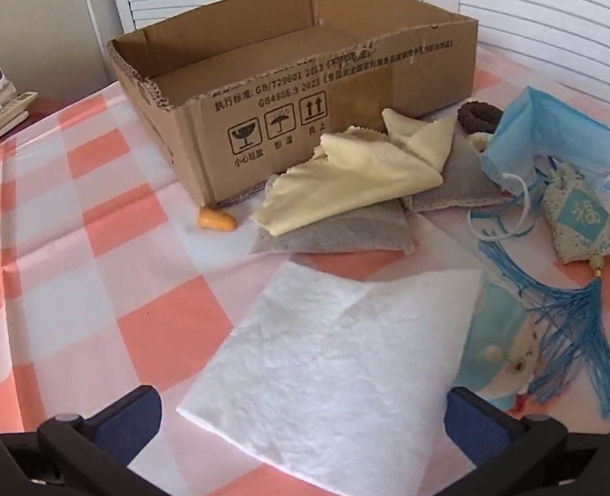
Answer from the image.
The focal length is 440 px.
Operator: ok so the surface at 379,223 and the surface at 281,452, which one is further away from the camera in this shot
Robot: The surface at 379,223 is farther.
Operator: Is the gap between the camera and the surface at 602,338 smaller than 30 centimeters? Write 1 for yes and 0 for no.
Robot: 1
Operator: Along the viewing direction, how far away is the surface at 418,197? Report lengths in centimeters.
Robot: It's 25.5 centimeters away.
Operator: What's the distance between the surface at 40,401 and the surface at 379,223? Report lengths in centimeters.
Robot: ~20.8 centimeters
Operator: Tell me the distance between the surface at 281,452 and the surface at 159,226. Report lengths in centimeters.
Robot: Close to 17.1 centimeters.
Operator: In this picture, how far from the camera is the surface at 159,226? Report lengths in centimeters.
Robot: Depth: 27.4 centimeters.
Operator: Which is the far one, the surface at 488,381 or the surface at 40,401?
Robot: That would be the surface at 40,401.
